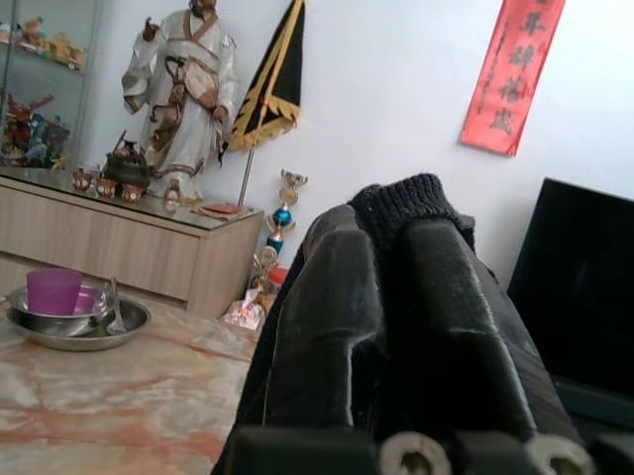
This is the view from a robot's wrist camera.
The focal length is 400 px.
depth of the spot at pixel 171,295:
36.2 in
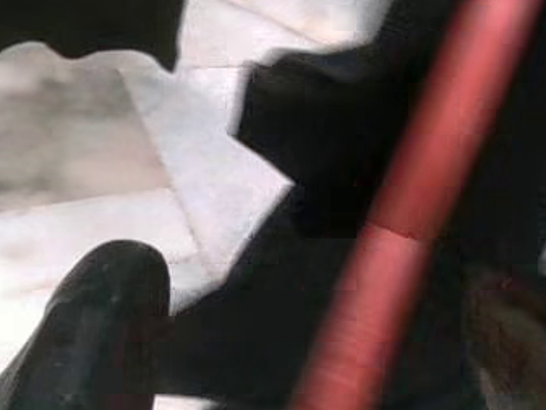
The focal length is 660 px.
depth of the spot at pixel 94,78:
40.8 in
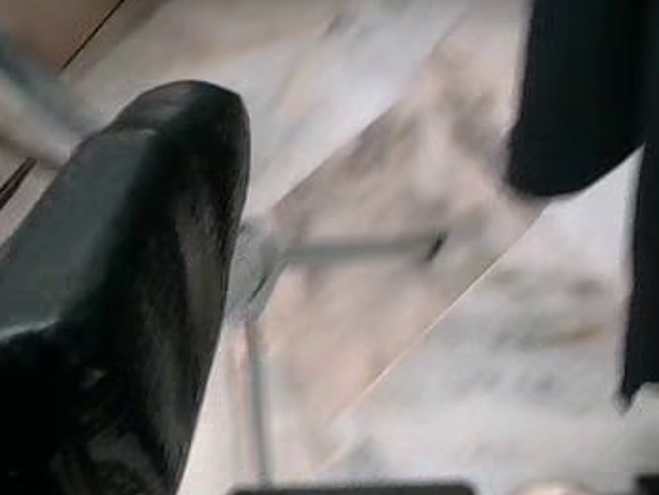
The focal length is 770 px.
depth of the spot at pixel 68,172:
2.8 in
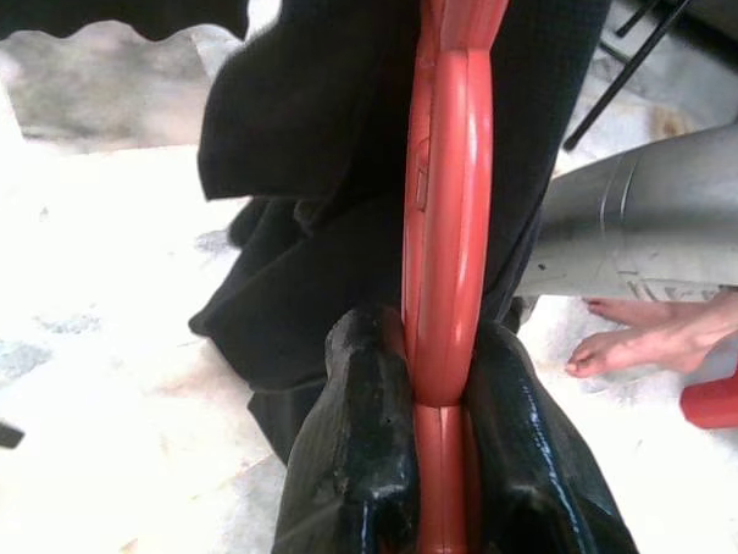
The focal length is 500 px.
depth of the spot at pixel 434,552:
2.6 in
